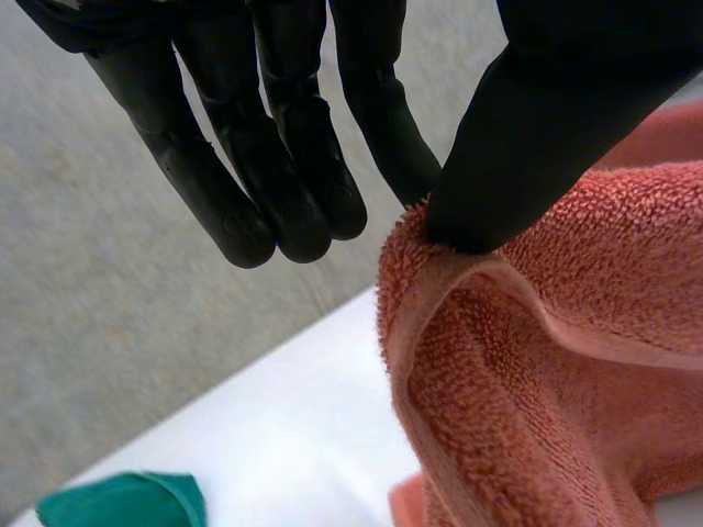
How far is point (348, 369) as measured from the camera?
57.9 centimetres

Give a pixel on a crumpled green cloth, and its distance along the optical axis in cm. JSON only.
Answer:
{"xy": [126, 500], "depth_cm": 40.6}

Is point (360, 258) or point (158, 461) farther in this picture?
point (360, 258)

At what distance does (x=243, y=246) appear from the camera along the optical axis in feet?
0.380

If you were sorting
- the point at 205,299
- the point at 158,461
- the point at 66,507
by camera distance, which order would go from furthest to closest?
the point at 205,299, the point at 158,461, the point at 66,507

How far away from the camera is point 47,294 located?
596 millimetres

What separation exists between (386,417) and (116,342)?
0.430 meters

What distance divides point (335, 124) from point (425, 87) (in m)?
0.218

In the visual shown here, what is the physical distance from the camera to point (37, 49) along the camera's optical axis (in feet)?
1.878

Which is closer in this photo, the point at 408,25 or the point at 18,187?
the point at 18,187

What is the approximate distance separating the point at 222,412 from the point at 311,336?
18.3 cm

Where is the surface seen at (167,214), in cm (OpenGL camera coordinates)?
(-28.5, 8.1, -66.1)

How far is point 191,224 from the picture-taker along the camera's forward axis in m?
0.678

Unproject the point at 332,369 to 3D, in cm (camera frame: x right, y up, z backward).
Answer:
(-2.8, -14.1, -59.6)

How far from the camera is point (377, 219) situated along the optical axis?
82.9cm

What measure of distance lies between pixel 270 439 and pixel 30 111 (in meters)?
0.536

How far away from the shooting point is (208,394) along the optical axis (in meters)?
0.685

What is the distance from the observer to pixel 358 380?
21.49 inches
